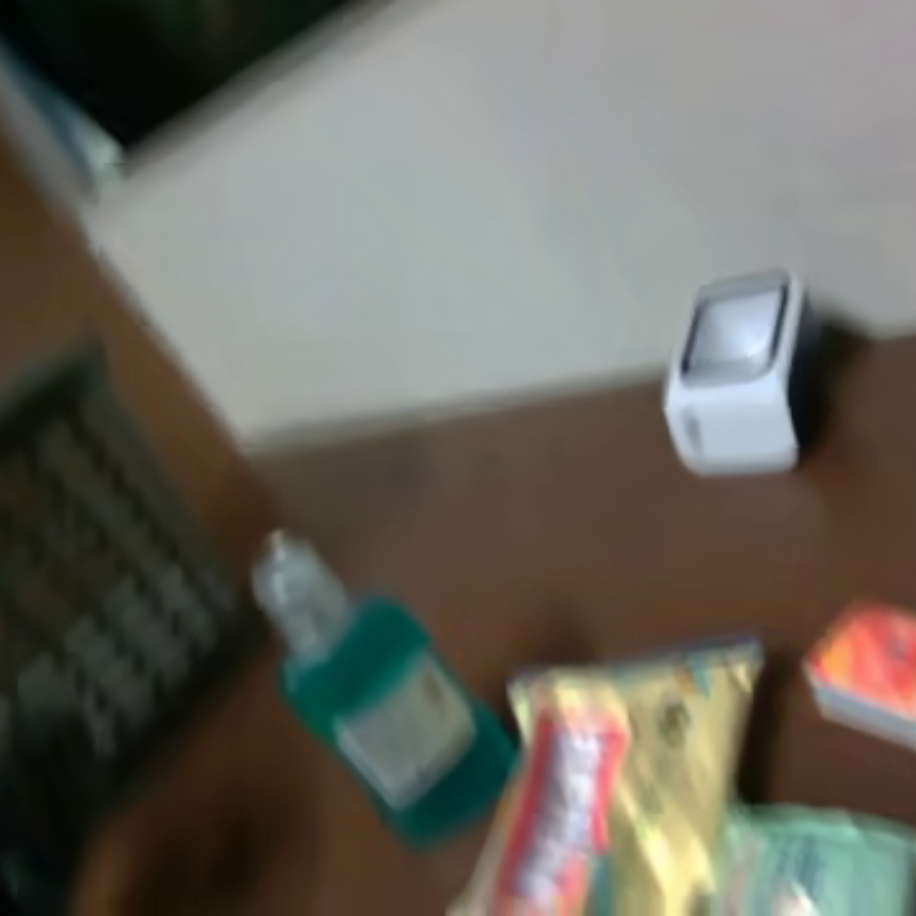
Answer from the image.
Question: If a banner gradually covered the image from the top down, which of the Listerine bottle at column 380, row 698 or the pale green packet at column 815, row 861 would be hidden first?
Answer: the Listerine bottle

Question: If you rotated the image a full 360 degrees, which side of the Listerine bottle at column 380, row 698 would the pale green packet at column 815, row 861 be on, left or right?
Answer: right

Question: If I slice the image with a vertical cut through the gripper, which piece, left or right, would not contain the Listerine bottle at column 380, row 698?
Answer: right

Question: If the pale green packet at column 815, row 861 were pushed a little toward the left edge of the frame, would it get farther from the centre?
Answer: no

